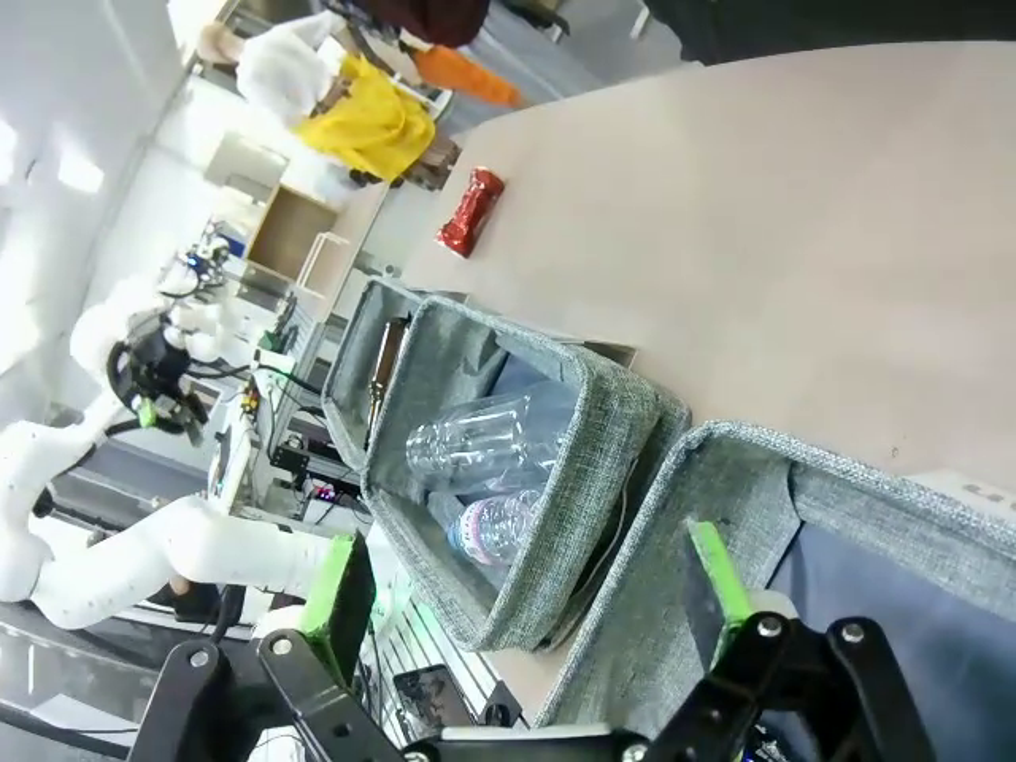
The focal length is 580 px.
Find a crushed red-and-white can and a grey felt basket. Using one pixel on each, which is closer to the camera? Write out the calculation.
Crushed red-and-white can: at (461, 234), depth ~ 77.3 cm
Grey felt basket: at (456, 350), depth ~ 60.4 cm
Compare the depths: 60.4 < 77.3
Answer: grey felt basket
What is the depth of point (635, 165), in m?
0.544
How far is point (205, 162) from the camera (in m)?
4.746
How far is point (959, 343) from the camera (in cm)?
24.2
